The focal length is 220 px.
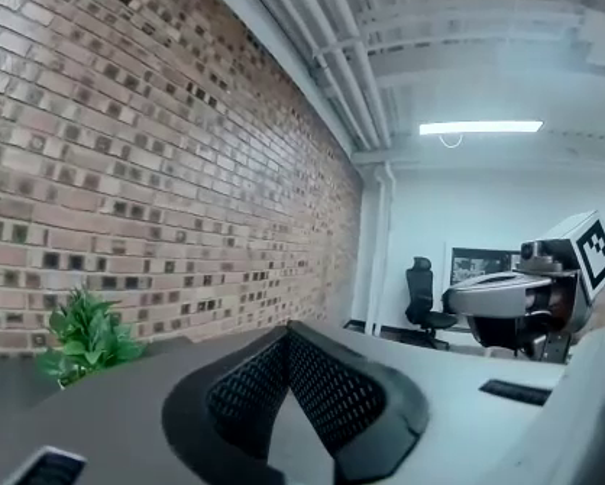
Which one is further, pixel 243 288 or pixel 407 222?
pixel 407 222

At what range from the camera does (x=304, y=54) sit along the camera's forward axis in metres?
1.370

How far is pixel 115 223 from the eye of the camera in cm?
55.4

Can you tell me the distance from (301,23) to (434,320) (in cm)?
325.2

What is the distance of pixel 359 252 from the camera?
11.167 feet

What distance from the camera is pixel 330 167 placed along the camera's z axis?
2.088 m

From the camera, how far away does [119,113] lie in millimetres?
486

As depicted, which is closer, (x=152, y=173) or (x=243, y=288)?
(x=152, y=173)

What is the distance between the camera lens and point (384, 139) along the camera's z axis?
2377 millimetres

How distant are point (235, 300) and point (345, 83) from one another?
1.782 metres

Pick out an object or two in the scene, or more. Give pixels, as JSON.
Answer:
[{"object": "potted plant", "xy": [87, 339]}]

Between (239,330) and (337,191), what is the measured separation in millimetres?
1744

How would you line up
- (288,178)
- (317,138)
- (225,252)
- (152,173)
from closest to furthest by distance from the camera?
(152,173) → (225,252) → (288,178) → (317,138)

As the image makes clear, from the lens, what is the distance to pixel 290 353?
108 millimetres

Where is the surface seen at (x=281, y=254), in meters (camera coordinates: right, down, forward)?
(-0.138, 0.078, 1.445)

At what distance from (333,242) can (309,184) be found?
0.839m

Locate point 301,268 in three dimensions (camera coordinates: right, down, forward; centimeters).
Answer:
(-0.5, 20.8, 174.2)

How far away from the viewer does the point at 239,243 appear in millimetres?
1084
